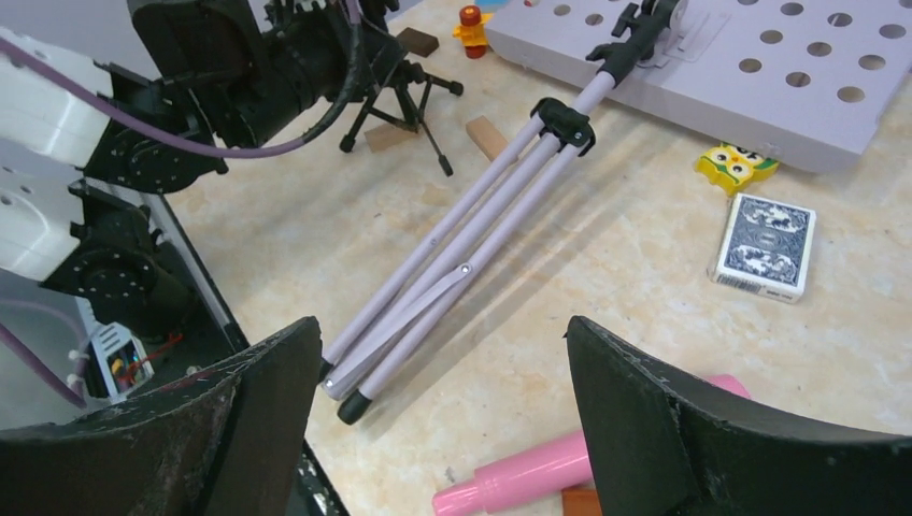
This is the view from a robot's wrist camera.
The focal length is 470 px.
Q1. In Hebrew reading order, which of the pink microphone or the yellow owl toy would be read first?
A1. the yellow owl toy

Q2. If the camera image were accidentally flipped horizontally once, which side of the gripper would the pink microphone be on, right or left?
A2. left

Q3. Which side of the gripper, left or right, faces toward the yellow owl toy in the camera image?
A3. right

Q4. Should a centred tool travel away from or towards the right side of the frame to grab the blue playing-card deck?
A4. towards

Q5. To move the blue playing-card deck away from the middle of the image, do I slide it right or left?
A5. right

